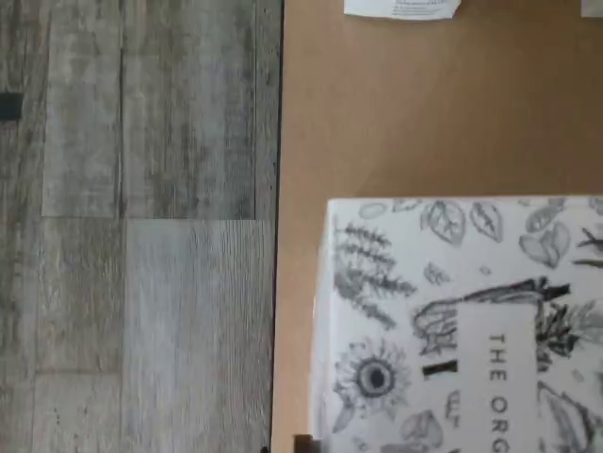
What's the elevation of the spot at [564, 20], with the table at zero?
About 0.0 centimeters.
